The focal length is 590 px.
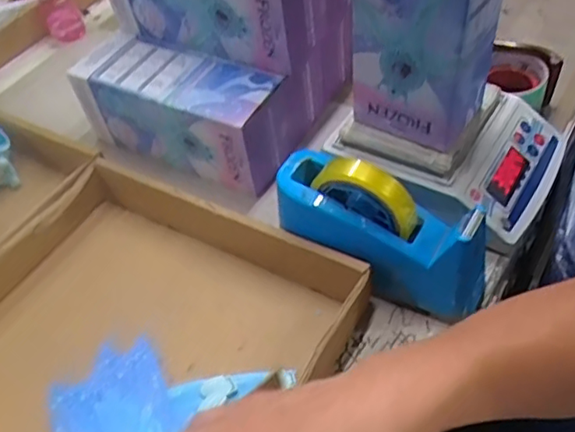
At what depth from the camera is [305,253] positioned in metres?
0.55

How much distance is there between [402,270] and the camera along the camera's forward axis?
0.52 m

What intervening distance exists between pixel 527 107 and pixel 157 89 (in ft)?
1.34

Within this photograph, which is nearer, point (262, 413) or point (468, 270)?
point (262, 413)

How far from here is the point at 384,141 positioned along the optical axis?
60.7 cm

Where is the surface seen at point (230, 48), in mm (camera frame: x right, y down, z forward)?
(-65, -188, 661)

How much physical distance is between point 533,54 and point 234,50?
1.144ft

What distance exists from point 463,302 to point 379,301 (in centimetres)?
8.3

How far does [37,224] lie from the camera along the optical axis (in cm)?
61.9

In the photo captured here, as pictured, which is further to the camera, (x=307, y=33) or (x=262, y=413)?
(x=307, y=33)

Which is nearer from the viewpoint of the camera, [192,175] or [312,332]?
[312,332]

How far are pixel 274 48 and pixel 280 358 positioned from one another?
32.2cm

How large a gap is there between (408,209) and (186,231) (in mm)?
254

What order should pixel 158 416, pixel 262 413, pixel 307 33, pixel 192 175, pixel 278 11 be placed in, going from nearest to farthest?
pixel 262 413, pixel 158 416, pixel 278 11, pixel 307 33, pixel 192 175

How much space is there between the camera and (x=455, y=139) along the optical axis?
0.59 m

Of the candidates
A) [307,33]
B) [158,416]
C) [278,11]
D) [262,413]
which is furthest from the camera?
[307,33]

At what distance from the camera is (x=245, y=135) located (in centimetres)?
61.5

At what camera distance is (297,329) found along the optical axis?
0.53 meters

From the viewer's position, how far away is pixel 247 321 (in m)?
0.55

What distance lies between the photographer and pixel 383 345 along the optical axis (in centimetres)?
52.5

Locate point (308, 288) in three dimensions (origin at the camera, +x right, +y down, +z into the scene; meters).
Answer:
(0.021, 0.071, 0.576)

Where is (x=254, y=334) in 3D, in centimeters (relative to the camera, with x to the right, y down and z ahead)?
(-3.1, 10.9, 54.2)

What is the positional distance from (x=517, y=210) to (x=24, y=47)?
794mm
